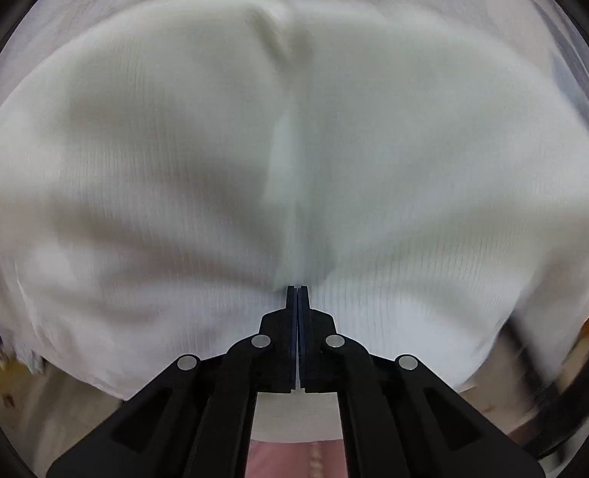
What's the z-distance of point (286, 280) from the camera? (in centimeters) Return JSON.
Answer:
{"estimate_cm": 12.0}
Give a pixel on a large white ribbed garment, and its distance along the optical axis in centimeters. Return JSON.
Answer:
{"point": [181, 165], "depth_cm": 9.2}
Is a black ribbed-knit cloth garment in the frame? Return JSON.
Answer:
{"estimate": false}
